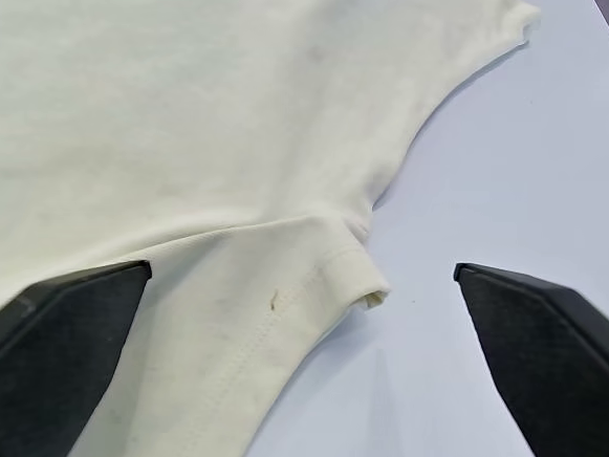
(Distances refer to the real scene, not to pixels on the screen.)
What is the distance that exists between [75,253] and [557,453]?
137 mm

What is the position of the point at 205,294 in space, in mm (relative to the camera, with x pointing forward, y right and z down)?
(109, -34, 23)

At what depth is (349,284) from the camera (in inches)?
4.62

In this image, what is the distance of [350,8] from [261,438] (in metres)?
0.23

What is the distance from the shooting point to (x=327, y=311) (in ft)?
0.39

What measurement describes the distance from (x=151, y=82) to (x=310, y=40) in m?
0.09

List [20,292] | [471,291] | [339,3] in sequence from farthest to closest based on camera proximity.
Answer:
[339,3] > [471,291] > [20,292]

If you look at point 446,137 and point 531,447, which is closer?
point 531,447

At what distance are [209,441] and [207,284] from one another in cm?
5.0

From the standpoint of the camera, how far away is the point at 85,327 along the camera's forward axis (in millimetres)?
69

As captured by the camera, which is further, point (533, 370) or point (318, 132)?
point (318, 132)

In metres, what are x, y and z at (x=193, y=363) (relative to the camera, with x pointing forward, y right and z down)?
(0.102, -0.036, 0.044)

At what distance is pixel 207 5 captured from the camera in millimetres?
154

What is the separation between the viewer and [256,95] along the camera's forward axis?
152 mm

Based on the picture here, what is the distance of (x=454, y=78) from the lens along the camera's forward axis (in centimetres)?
22.3

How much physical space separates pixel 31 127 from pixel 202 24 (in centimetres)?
8.4

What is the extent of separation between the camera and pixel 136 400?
93mm

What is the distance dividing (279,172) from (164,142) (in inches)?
1.89

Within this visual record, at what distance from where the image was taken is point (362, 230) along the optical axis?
0.15 meters

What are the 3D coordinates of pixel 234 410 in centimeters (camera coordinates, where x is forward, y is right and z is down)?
(10.2, -2.3, 6.0)

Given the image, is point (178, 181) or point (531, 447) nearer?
point (531, 447)

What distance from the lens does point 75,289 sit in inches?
2.62

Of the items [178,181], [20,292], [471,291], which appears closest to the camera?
[20,292]
